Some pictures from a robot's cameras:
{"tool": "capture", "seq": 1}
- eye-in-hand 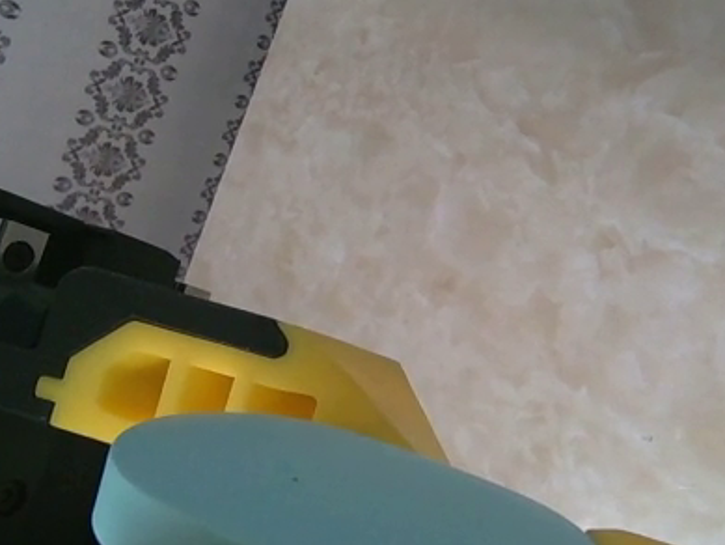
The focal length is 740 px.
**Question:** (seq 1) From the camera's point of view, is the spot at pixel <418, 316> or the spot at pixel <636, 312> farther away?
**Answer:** The spot at pixel <418, 316>.

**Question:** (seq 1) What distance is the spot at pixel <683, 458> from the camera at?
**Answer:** Around 35.6 centimetres.

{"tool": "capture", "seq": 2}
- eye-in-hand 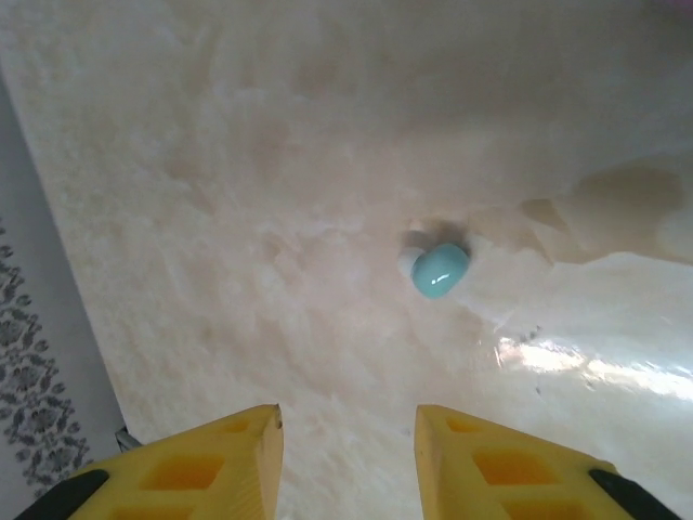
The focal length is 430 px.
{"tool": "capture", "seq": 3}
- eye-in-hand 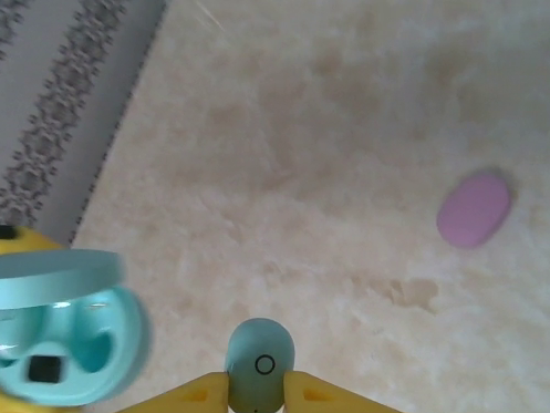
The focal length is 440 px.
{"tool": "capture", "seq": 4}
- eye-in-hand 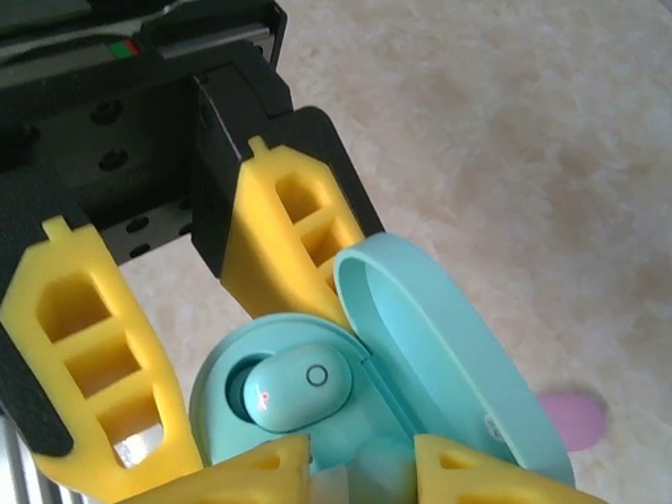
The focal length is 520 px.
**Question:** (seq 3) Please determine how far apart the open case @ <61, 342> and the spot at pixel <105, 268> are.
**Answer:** Around 3.2 centimetres.

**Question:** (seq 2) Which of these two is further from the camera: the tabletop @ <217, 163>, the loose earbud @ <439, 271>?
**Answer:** The tabletop.

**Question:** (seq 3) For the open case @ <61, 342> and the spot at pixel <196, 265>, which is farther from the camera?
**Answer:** The spot at pixel <196, 265>.

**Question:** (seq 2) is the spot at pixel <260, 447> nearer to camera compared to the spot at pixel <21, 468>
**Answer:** Yes.

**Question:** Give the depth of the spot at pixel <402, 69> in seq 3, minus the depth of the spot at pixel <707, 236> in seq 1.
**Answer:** 8.4 centimetres.

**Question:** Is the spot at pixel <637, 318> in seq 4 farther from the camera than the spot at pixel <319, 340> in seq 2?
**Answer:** Yes.

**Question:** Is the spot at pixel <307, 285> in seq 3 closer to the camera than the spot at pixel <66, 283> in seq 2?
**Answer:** Yes.

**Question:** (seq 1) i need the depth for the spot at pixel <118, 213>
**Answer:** Around 69.9 centimetres.

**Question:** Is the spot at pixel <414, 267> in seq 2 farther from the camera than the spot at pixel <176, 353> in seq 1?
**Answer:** Yes.

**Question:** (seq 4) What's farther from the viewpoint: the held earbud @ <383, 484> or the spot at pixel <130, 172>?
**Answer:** The spot at pixel <130, 172>.

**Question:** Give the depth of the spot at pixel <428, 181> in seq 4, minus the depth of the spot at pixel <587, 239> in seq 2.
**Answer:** 36.8 centimetres.

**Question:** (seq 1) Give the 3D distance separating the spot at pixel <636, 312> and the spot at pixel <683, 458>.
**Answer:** Around 8.0 centimetres.

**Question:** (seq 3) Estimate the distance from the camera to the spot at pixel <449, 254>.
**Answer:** Around 36.2 centimetres.

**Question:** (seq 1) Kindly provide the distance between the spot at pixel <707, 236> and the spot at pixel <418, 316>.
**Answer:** Around 19.5 centimetres.

